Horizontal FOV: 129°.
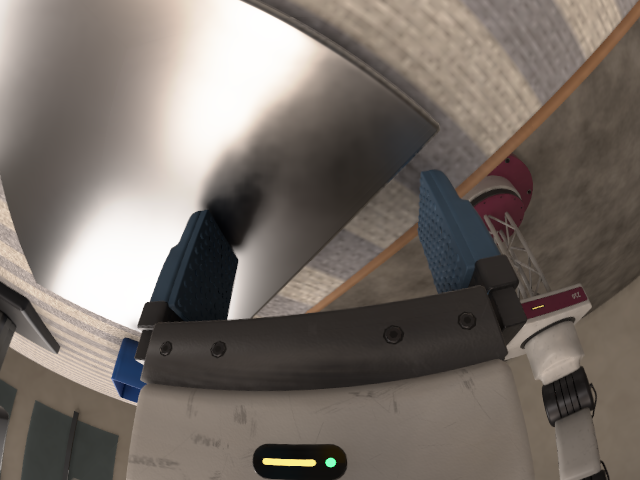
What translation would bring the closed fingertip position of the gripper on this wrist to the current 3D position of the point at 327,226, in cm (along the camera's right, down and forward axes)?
(0.5, 0.3, 0.6)

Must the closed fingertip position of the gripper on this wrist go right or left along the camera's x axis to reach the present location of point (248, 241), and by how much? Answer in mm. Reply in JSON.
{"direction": "left", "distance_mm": 36}

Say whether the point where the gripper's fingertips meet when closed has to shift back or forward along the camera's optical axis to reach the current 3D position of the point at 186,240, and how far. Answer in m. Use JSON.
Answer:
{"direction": "back", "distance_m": 0.022}

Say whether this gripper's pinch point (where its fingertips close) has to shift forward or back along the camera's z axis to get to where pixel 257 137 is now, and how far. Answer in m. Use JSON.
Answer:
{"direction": "back", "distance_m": 0.029}

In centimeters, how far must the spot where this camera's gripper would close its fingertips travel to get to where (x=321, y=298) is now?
9.2

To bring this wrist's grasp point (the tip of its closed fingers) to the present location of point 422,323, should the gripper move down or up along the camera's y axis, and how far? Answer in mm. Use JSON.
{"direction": "down", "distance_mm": 28}

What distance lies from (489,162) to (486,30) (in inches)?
2.83

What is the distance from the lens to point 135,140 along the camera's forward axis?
9.9 centimetres

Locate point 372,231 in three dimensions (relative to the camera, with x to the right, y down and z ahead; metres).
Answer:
(0.029, -0.005, 0.156)

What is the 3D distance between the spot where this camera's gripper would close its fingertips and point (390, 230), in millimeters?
48

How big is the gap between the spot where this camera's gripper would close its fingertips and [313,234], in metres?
0.012

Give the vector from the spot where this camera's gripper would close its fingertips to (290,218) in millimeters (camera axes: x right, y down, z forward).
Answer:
(-13, -1, 2)

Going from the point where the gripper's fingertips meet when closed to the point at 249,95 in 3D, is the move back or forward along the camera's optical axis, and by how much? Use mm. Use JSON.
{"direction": "back", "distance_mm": 41}

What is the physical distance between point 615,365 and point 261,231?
4.146 m

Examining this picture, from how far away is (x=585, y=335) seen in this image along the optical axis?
231.7 centimetres

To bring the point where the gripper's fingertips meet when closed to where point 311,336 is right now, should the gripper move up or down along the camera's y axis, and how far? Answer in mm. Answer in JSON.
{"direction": "down", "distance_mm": 32}

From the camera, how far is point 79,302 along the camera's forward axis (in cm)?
20.8

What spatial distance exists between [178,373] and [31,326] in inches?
19.21

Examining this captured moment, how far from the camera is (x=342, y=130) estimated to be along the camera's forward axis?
0.331 feet

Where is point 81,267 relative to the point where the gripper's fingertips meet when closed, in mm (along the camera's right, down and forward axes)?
(-183, 30, 34)
